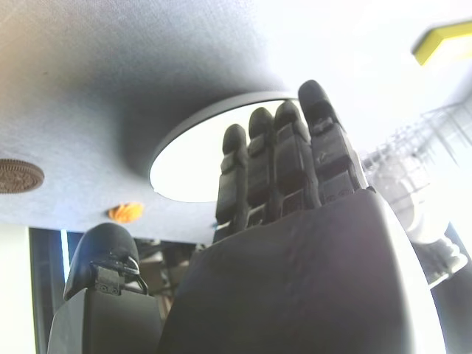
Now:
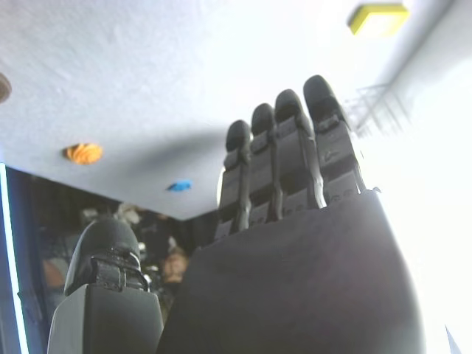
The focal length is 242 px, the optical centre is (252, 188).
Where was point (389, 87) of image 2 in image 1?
[461, 106]
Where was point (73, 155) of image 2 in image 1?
[115, 215]
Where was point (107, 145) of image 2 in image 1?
[147, 202]
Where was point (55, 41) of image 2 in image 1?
[78, 129]
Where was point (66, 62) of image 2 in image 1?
[93, 144]
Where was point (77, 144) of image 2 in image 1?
[118, 206]
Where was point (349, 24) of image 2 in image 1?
[415, 53]
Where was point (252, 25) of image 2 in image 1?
[292, 77]
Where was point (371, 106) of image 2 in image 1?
[437, 127]
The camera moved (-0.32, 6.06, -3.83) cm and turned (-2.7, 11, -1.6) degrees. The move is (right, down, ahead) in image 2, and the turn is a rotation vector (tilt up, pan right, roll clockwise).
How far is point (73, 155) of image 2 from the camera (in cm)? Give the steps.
Match in image 1: (115, 215)
Lens distortion: small
Without the rotation = (115, 215) rotated by (2.7, -11, 1.6) degrees = (45, 201)
Parallax in y = 201 - 155 = 46 px
Pixels from centre = 201 - 188 = 13 px
Depth = (focal length * move down - pixels from centre * move ahead) / parallax = (242 * 6.06 - 13 * (-3.83)) / 46 = (1466.52 - (-49.79)) / 46 = 1516.31 / 46 = 33.0 cm
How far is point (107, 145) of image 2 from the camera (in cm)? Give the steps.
Match in image 1: (147, 202)
Lens distortion: small
Without the rotation = (147, 202) rotated by (2.7, -11, 1.6) degrees = (86, 188)
Parallax in y = 188 - 145 = 43 px
Pixels from centre = 188 - 188 = 0 px
Depth = (focal length * move down - pixels from centre * move ahead) / parallax = (242 * 6.06 - 0 * (-3.83)) / 43 = (1466.52 - 0) / 43 = 1466.52 / 43 = 34.1 cm
